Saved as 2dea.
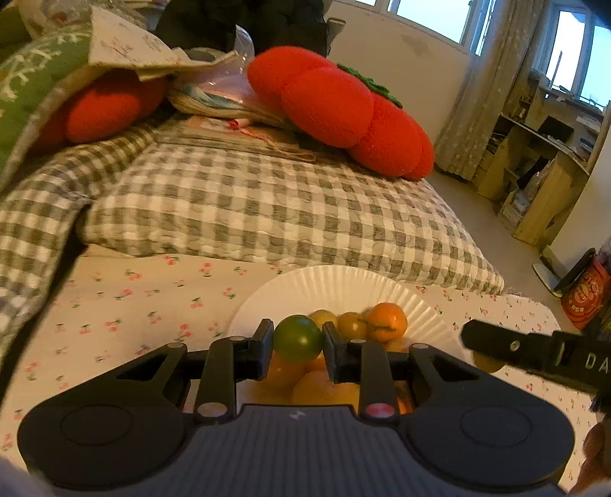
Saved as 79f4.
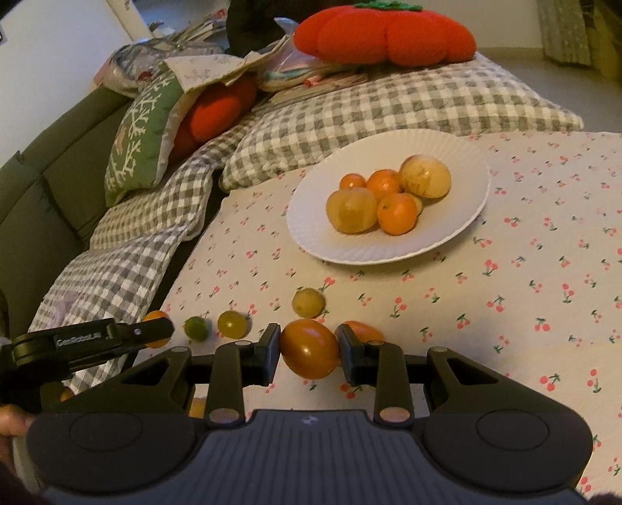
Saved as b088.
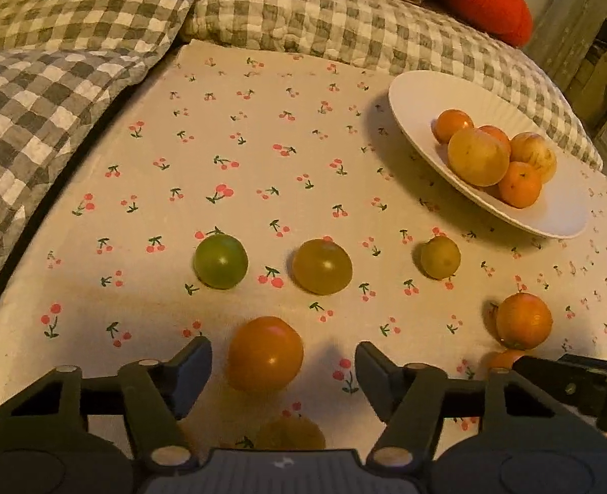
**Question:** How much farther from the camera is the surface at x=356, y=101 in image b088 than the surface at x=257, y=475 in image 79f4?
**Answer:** 30 centimetres.

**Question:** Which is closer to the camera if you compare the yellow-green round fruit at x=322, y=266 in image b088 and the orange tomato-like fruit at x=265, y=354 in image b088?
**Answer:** The orange tomato-like fruit.

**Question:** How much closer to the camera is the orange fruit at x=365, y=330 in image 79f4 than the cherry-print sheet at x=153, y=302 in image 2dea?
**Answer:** 6 centimetres.

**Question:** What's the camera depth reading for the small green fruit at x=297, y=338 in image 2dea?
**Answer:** 14 centimetres.

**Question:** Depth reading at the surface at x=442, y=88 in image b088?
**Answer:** 34 centimetres.

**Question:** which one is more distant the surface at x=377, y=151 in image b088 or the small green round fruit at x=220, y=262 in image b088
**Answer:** The surface at x=377, y=151 in image b088.

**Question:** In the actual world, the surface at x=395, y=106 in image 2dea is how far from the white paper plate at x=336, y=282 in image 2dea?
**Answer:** 32 centimetres.

